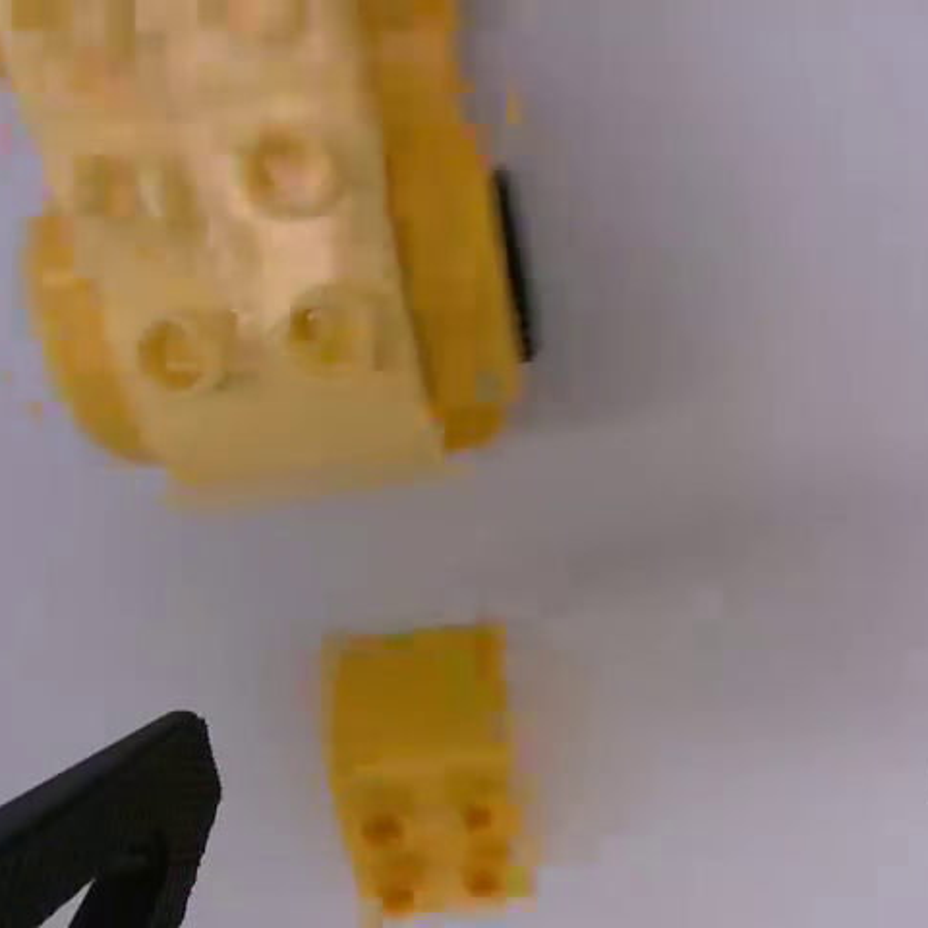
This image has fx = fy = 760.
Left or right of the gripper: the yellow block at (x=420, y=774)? Left
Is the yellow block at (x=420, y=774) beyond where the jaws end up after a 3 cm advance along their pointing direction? No
